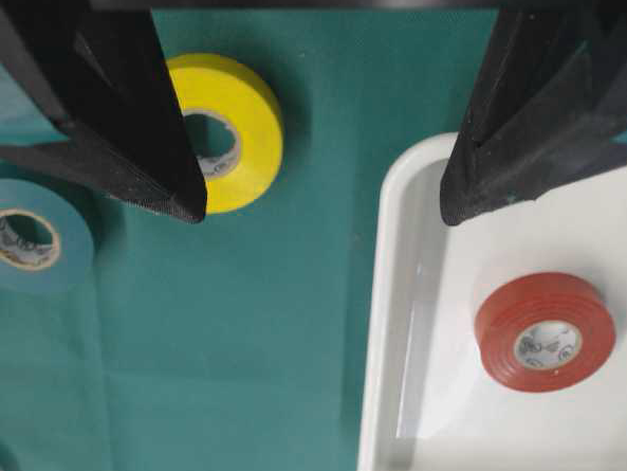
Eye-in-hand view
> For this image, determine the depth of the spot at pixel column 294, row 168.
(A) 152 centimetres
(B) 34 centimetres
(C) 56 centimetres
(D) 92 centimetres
(B)
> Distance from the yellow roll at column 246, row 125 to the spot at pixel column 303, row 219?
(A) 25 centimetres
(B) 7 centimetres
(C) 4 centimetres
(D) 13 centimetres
(B)
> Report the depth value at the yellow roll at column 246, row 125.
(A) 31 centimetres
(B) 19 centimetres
(A)
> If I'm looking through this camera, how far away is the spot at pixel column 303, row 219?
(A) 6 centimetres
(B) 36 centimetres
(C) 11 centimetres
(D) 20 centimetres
(B)
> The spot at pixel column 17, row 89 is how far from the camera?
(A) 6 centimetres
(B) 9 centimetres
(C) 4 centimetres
(B)
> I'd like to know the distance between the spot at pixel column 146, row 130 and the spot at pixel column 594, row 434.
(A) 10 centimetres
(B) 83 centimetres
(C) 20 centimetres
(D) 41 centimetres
(D)
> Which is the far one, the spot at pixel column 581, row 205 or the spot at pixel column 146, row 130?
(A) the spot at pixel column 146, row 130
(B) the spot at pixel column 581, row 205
(B)
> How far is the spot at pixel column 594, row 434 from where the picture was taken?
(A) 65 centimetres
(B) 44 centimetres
(B)
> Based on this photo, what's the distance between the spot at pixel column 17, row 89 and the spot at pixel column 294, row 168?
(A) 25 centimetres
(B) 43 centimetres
(A)
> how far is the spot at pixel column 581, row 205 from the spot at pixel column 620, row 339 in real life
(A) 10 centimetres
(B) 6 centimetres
(A)
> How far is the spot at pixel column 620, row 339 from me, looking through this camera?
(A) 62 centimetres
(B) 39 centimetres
(B)
